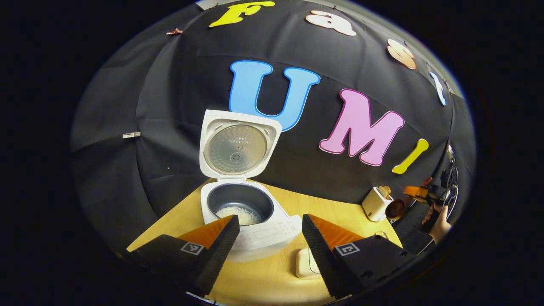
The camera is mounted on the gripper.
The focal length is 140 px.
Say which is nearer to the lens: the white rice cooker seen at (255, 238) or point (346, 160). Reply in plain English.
When the white rice cooker seen at (255, 238) and point (346, 160) are compared by distance to the camera, the closer is the white rice cooker seen at (255, 238).
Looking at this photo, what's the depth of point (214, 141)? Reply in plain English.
The depth of point (214, 141) is 35.5 cm.
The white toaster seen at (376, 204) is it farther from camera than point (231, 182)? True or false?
true
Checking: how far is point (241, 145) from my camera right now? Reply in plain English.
Measured from the camera, point (241, 145) is 40.6 cm away.
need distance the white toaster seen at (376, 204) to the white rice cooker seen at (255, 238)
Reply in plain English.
Measured in 3D, the distance from the white toaster seen at (376, 204) to the white rice cooker seen at (255, 238) is 70.4 cm.
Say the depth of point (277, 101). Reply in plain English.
The estimated depth of point (277, 101) from the camera is 45.6 cm.
